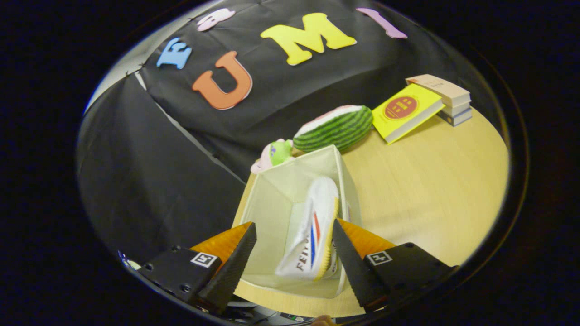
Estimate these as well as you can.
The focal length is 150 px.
So how far away from us is point (171, 175) in this picture?
A: 0.609 m B: 0.338 m
A
Point (198, 124) is how far from the camera?
A: 1.415 m B: 2.019 m C: 0.991 m D: 0.695 m
D
What's the range from the camera to point (396, 241)?
A: 0.196 m B: 0.039 m C: 0.066 m D: 0.114 m
A
Give me the range from the camera to point (356, 74).
A: 0.475 m B: 0.784 m C: 1.294 m
A
